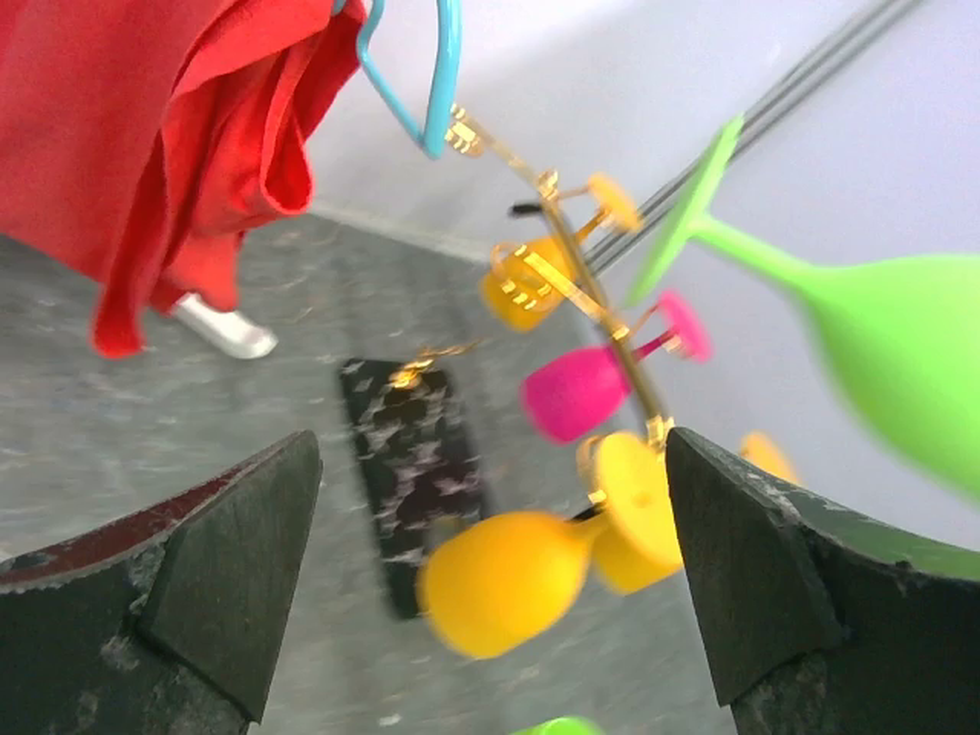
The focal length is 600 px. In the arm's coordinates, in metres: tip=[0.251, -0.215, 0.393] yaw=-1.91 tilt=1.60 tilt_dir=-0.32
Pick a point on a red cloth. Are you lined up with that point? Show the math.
Red cloth: pixel (158, 118)
Spot straight below the gripper: (103, 718)
Offset right in the image ≈ -0.116 m, after correcting for the viewing angle (in raw pixels, the point is right of the landing spot)
Offset up in the image ≈ 0.185 m
Image right, in the arm's axes = (cos(yaw), sin(yaw)) = (cos(-1.91), sin(-1.91)) = (-0.333, -0.943)
Image up, in the arm's axes = (-sin(yaw), cos(yaw)) = (0.943, -0.333)
Move = offset right × image right + offset up × image up = -0.116 × (-0.333, -0.943) + 0.185 × (0.943, -0.333) = (0.213, 0.048) m
Target = tip + move = (0.251, -0.215) + (0.213, 0.048) = (0.464, -0.167) m
Distance to move = √(0.213² + 0.048²) = 0.218 m
Lined up (within 0.02 m)? 0.218 ≥ 0.02, so no
